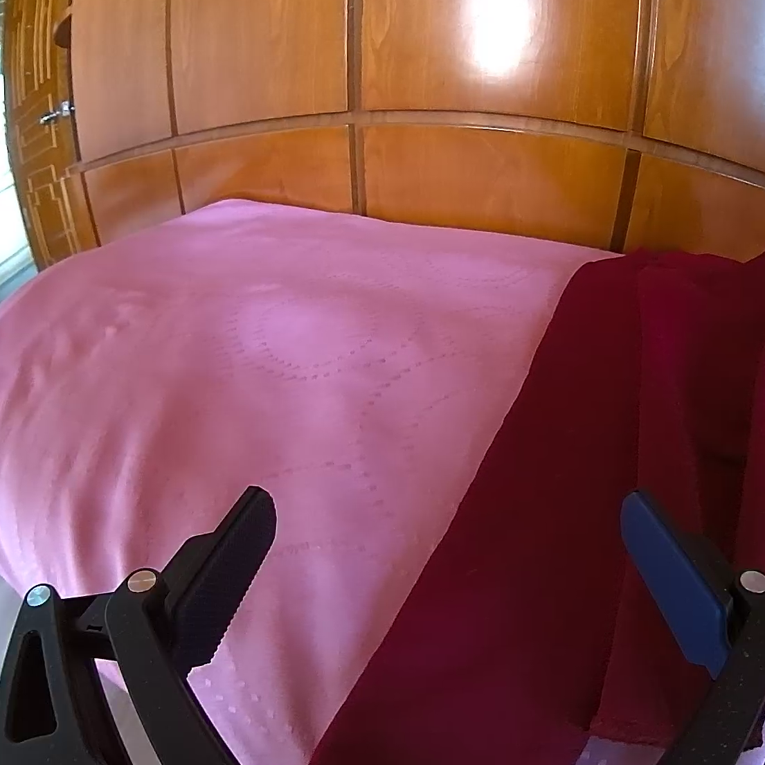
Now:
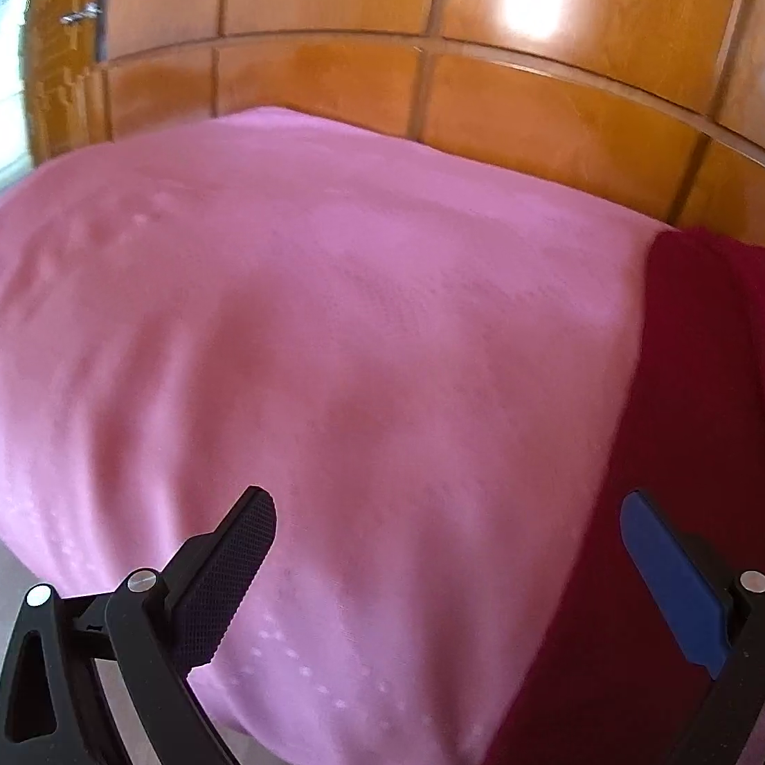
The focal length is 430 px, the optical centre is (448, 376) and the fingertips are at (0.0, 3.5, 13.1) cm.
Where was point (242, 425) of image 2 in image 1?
[171, 504]
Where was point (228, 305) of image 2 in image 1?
[167, 406]
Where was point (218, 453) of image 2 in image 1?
[154, 526]
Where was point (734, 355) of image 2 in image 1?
[624, 386]
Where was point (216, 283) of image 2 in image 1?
[160, 387]
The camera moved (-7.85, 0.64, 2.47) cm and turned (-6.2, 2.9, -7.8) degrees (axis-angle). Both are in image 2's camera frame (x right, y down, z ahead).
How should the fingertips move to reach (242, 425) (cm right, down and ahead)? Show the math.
Match in image 1: (171, 504)
Lens distortion: too large to triangulate
Estimated depth ≈ 15.8 cm
Right of the camera ≈ -8.3 cm
Down from the camera ≈ 2.0 cm
Offset = (right, down, depth) − fingertips = (-8.3, 2.0, 15.8) − (0.0, 3.5, 13.1) = (-8.3, -1.5, 2.7) cm
Between the fingers? no
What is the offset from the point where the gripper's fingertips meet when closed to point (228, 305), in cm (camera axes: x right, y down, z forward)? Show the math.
Match in image 1: (167, 406)
Lens distortion: too large to triangulate
Estimated depth ≈ 20.3 cm
Right of the camera ≈ -11.5 cm
Down from the camera ≈ -3.7 cm
Offset = (right, down, depth) − fingertips = (-11.5, -3.7, 20.3) − (0.0, 3.5, 13.1) = (-11.5, -7.2, 7.2) cm
Between the fingers? no
